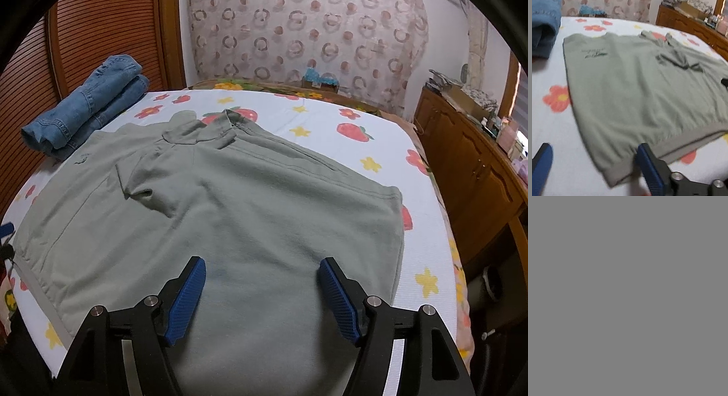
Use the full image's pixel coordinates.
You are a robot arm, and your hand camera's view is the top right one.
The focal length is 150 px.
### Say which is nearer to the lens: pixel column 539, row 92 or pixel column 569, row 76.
Pixel column 539, row 92

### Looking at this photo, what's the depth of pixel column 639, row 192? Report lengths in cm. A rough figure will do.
11 centimetres

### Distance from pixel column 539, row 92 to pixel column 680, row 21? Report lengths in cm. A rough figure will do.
209 centimetres

